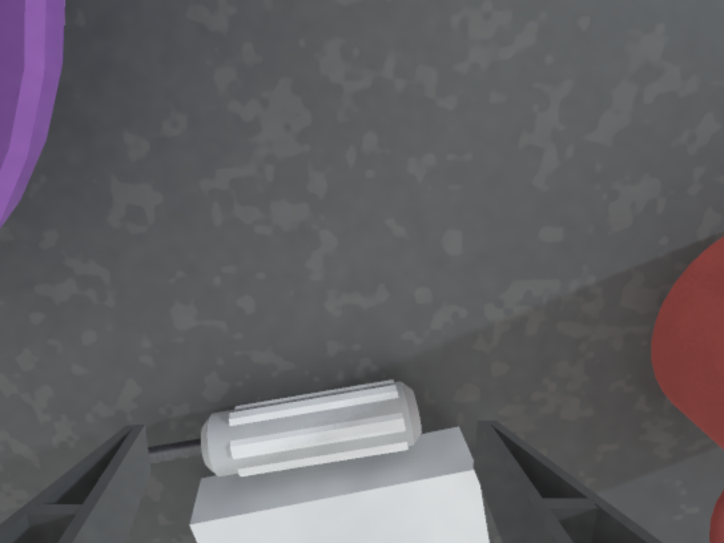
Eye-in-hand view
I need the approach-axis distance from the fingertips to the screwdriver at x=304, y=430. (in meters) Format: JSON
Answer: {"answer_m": 0.041}
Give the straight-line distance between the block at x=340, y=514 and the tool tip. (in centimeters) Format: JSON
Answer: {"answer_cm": 7.0}
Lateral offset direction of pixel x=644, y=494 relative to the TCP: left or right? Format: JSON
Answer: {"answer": "right"}
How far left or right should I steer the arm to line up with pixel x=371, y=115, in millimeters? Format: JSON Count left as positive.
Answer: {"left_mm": -16}
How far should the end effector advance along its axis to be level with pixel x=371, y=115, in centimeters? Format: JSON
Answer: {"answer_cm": 5.4}
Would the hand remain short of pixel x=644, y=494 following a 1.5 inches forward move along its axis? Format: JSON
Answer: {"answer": true}
